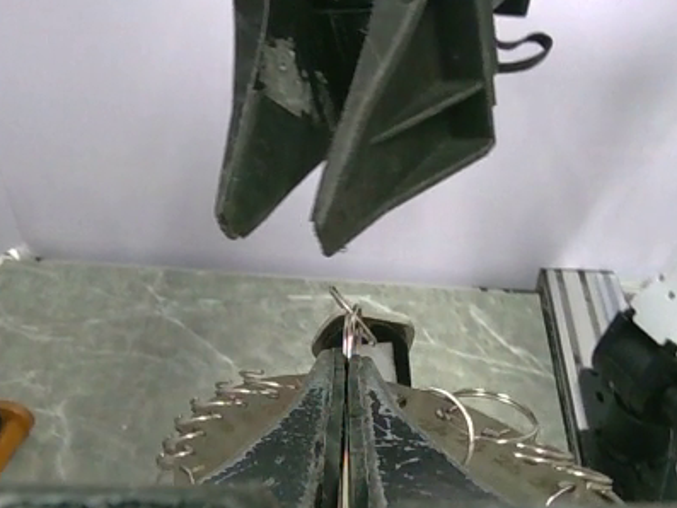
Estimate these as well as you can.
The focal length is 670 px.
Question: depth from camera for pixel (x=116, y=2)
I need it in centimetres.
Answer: 74.4 centimetres

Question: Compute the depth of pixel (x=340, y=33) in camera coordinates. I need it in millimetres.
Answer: 250 millimetres

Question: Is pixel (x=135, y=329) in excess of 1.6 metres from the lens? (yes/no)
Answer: no

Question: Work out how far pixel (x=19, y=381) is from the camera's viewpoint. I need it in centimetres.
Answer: 70.9 centimetres

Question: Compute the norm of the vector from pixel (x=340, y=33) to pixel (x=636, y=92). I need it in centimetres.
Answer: 58.2 centimetres

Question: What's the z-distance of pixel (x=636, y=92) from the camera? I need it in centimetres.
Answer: 72.4 centimetres

